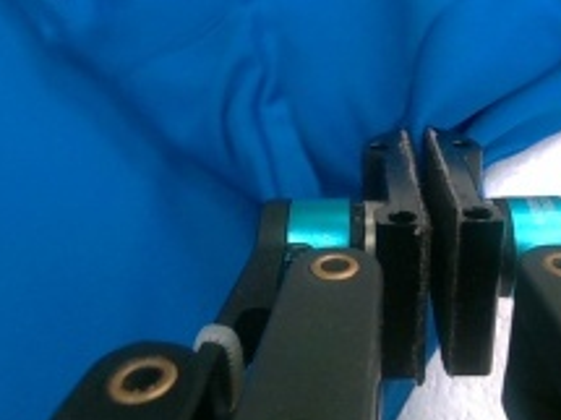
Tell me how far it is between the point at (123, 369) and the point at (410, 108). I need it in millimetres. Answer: It comes to 102 millimeters.
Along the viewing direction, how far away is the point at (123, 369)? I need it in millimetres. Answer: 61 millimeters from the camera.
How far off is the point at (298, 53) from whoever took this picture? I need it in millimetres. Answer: About 164 millimeters from the camera.
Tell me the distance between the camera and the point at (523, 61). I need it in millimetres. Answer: 144 millimeters.
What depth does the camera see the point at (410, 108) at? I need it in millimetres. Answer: 140 millimeters from the camera.
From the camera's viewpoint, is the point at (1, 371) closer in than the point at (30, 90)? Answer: yes
